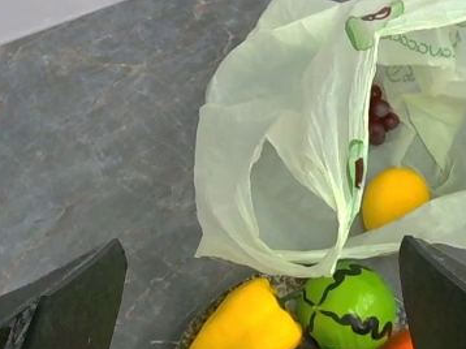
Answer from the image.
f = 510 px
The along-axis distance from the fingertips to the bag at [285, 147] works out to seven inches.
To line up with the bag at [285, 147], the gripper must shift right.
